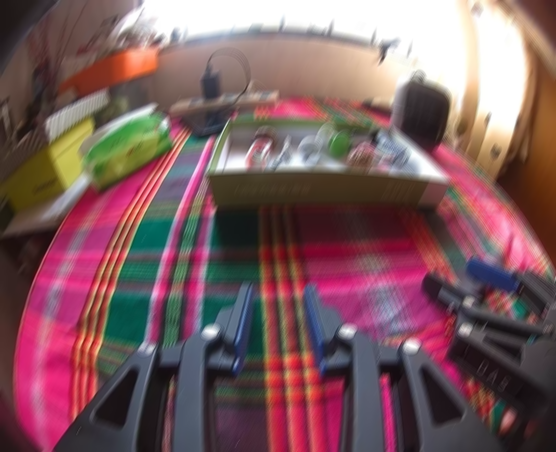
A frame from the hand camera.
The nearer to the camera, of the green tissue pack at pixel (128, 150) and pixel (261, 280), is pixel (261, 280).
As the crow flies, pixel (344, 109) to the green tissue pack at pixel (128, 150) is 48.4cm.
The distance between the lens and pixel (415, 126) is 28.8cm.
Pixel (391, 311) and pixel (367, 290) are 2.2cm apart.
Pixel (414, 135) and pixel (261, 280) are 37.4cm apart.
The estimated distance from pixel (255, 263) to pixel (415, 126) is 36.9cm.
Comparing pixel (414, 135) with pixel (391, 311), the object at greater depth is pixel (414, 135).
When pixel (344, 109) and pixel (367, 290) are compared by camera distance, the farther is pixel (344, 109).
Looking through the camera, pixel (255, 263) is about 14.5cm away.
